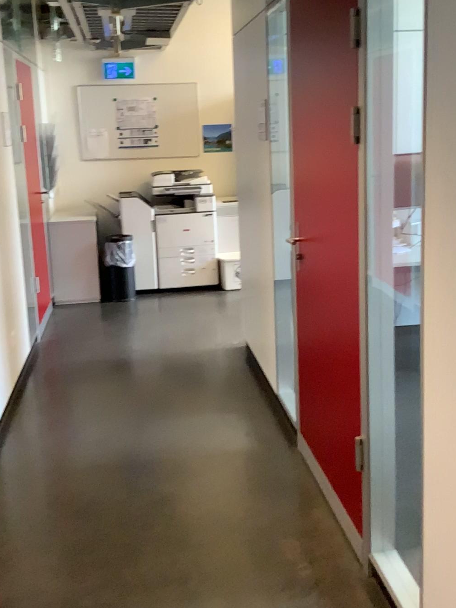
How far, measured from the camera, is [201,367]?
4801mm

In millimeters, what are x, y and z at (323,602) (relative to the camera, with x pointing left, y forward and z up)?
(-318, 2488, -985)

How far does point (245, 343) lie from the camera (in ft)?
16.4

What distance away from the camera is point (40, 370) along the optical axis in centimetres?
482

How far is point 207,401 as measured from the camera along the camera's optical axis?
4241mm

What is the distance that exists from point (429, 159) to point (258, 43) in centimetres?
247

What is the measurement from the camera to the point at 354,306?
2506 mm

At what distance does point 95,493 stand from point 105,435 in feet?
1.96

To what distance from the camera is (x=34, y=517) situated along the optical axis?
3084 mm

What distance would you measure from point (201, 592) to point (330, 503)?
26.5 inches

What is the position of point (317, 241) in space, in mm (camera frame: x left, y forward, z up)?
(-344, 2776, 242)

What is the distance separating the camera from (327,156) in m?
2.59

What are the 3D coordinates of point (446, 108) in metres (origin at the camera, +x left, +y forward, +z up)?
(-0.51, 1.65, 0.46)

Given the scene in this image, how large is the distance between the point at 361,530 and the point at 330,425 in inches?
15.4

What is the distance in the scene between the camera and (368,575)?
2.60 metres

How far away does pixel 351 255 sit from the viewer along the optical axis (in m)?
2.48

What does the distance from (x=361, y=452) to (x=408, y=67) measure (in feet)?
4.40
